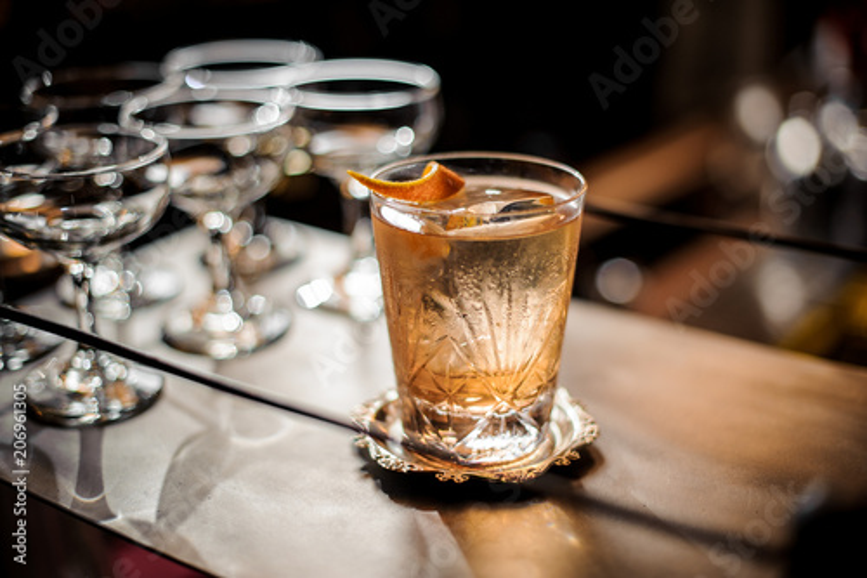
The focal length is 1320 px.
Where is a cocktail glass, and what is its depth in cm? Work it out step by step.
Pixel: (479, 302)
Endpoints: (469, 462), (489, 153)
Span in pixels = √((489 − 469)² + (462 − 153)²) = 310 px
Actual span ≈ 12.1 cm
Depth = focal length × actual span ÷ span in pixels = 1320 × 12.1 ÷ 310 = 51.5 cm
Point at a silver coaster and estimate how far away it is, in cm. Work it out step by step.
Pixel: (517, 471)
Endpoints: (356, 443), (592, 441)
Span in pixels = √((592 − 356)² + (443 − 441)²) = 236 px
Actual span ≈ 9.7 cm
Depth = focal length × actual span ÷ span in pixels = 1320 × 9.7 ÷ 236 = 54.3 cm
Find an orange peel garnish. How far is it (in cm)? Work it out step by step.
Pixel: (418, 188)
Endpoints: (352, 177), (463, 183)
Span in pixels = √((463 − 352)² + (183 − 177)²) = 111 px
Actual span ≈ 4.4 cm
Depth = focal length × actual span ÷ span in pixels = 1320 × 4.4 ÷ 111 = 52.3 cm
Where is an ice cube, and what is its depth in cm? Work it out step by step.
Pixel: (498, 207)
Endpoints: (448, 224), (550, 195)
Span in pixels = √((550 − 448)² + (224 − 195)²) = 106 px
Actual span ≈ 4.2 cm
Depth = focal length × actual span ÷ span in pixels = 1320 × 4.2 ÷ 106 = 52.3 cm
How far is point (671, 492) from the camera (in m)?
0.511
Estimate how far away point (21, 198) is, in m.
0.547
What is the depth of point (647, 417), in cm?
56.7
